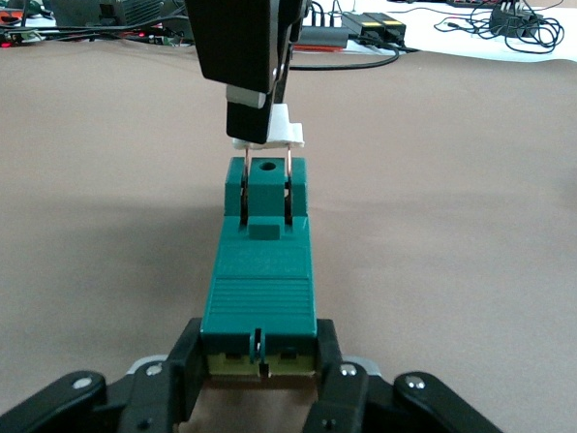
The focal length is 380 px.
Does pixel (118, 240) lie farther from the camera than pixel (502, 305)? Yes or no?
Answer:
Yes
What's the depth of pixel (77, 331) in this frame, in cm?
Answer:
Around 17 cm
How far away does pixel (250, 357) sit from the point where this was shot, in cm?
Answer:
Around 14 cm
